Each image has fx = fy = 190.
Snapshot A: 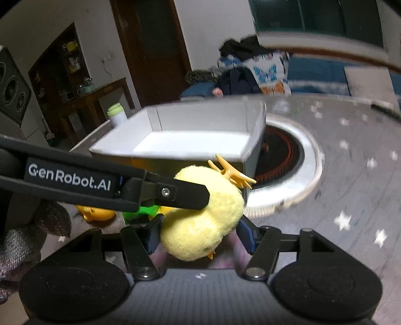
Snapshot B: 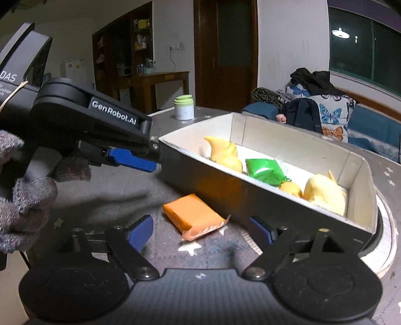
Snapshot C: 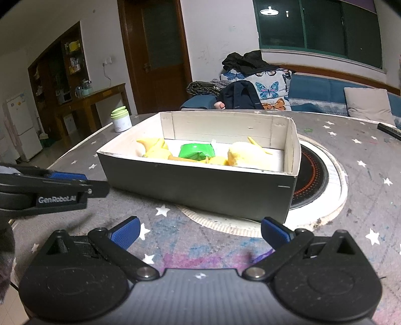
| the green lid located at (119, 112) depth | 550 millimeters |
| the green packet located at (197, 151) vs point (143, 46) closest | The green packet located at (197, 151) |
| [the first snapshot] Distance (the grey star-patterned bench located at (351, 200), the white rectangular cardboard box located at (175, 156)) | 236 millimeters |
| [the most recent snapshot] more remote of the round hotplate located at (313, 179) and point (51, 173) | The round hotplate located at (313, 179) |
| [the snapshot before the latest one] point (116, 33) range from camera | 2883 millimeters |
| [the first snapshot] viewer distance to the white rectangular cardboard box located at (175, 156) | 213 millimeters |
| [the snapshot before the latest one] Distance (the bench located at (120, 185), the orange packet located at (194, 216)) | 155 millimeters |
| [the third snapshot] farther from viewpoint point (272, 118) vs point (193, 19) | Point (193, 19) |
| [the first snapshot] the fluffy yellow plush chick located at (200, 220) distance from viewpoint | 124 millimeters |
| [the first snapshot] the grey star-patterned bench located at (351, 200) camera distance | 184 millimeters |
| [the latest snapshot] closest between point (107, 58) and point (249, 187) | Point (249, 187) |
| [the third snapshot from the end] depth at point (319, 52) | 1468 millimeters |
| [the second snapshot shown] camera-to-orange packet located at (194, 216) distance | 200 millimeters |
